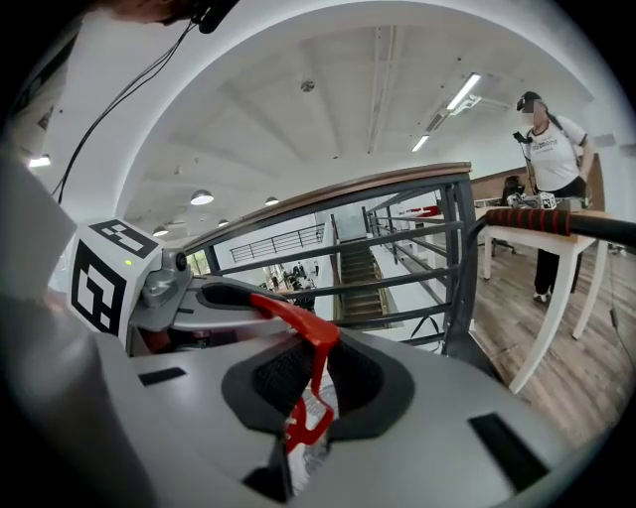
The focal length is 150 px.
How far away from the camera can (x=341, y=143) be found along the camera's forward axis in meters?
4.455

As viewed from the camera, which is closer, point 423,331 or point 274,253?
point 423,331

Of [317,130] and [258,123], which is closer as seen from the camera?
[258,123]

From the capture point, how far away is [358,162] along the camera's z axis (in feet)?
17.369

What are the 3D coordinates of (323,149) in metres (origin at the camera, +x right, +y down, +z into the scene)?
(0.103, -3.805, 4.707)

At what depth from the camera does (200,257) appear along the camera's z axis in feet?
21.560

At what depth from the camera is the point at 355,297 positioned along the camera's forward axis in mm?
4664

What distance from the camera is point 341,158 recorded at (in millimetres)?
5376

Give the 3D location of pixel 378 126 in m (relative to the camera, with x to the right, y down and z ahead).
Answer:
(1.625, -3.641, 3.292)

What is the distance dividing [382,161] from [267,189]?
16.380 ft

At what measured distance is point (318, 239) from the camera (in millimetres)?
6800

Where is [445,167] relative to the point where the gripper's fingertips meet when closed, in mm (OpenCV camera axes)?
(467, -377, 299)

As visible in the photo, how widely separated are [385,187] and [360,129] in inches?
198.23

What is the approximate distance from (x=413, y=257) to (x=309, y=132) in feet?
14.644

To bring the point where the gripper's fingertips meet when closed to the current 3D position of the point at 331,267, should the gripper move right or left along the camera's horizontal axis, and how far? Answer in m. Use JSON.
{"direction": "right", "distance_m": 0.341}

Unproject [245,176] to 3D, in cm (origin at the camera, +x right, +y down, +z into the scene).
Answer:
(-275.7, -292.2, 480.7)

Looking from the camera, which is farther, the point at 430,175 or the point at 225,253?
the point at 225,253

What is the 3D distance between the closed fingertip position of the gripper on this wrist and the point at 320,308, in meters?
3.360

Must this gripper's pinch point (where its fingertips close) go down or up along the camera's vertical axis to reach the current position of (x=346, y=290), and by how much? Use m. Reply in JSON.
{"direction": "down", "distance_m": 0.100}

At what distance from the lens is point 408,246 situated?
290.2cm

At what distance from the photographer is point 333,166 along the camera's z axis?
551.8cm

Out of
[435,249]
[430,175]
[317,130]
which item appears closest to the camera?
[430,175]

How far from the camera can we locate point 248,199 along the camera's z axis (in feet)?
21.141

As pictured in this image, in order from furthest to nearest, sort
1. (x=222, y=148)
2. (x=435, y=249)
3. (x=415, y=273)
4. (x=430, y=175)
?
(x=222, y=148) > (x=435, y=249) > (x=415, y=273) > (x=430, y=175)

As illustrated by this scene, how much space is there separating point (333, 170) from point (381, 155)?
6.639 feet

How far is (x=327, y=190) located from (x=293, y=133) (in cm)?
440.5

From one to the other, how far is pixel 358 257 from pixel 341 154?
4.201 m
